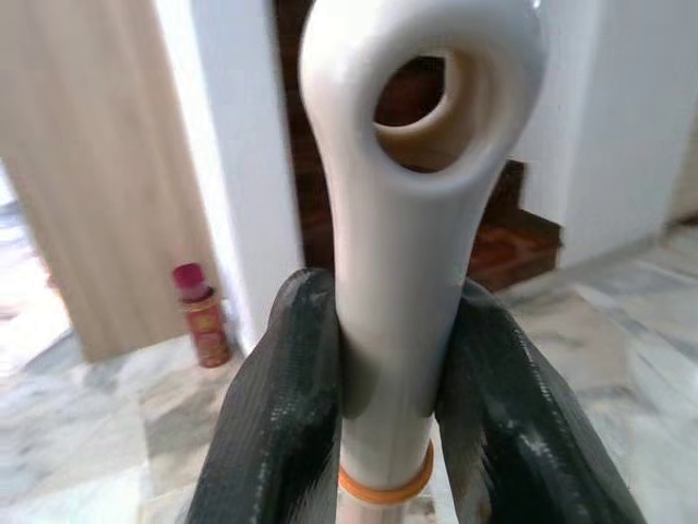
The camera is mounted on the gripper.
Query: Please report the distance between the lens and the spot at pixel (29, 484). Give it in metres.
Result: 0.987 m
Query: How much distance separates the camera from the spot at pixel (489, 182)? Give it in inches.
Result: 2.4 in
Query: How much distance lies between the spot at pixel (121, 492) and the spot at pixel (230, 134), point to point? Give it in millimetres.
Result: 792 mm
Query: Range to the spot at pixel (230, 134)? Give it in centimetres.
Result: 85.5 cm
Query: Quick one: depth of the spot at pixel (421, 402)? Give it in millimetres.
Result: 81 mm
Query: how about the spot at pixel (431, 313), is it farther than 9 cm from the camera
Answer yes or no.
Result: no
